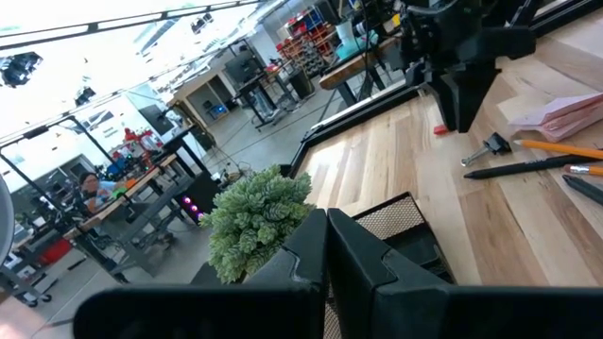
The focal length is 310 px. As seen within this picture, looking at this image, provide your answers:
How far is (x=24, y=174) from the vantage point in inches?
132.00

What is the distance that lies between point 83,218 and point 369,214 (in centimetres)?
346.3

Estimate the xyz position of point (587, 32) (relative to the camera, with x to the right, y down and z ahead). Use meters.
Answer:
(0.456, -0.219, 0.483)

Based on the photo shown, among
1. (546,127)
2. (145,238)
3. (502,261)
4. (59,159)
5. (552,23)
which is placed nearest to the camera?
(502,261)

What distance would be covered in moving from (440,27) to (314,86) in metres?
5.205

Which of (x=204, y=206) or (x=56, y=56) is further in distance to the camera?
(x=56, y=56)

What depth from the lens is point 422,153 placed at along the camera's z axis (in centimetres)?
46.9

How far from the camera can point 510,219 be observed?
0.925 ft

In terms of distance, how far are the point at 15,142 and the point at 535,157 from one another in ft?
15.480

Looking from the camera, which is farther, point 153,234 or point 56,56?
point 56,56

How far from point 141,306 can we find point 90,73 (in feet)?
17.660

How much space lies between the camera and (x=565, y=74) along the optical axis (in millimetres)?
423

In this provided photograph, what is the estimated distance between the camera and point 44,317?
3445 mm

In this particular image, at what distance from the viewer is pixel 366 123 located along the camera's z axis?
2.396ft

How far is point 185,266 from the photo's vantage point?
9.694 feet

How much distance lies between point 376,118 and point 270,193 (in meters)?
0.448

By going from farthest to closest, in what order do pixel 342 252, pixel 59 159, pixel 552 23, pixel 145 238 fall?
pixel 59 159
pixel 145 238
pixel 552 23
pixel 342 252

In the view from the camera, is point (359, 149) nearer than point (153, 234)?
Yes

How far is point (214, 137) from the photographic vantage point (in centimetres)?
522.9

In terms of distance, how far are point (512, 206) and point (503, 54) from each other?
16.4 cm

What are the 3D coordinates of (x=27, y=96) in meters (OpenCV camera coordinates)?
(-3.368, -0.897, 3.757)

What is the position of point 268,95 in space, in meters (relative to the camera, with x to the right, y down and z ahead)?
(-0.569, -1.289, 5.368)

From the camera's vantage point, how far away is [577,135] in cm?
31.9
